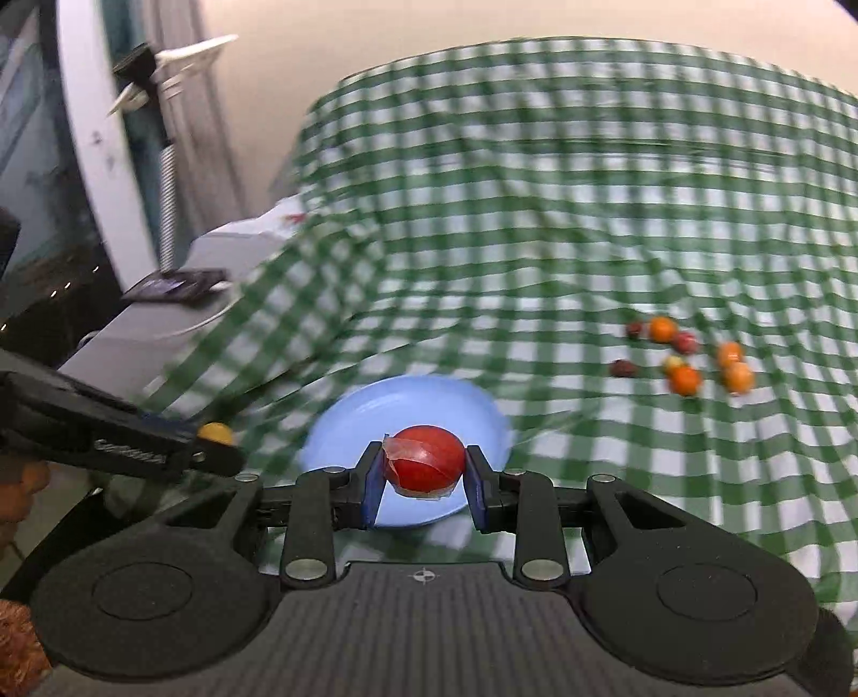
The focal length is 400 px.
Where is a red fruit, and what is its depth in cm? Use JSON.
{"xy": [424, 455], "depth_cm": 12.8}
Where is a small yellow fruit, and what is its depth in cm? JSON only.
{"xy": [215, 431], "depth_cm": 21.1}
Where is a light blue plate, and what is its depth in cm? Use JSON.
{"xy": [391, 405], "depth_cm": 45.1}
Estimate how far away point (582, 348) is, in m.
0.49
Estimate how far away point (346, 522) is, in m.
0.09
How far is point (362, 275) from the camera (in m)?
0.68
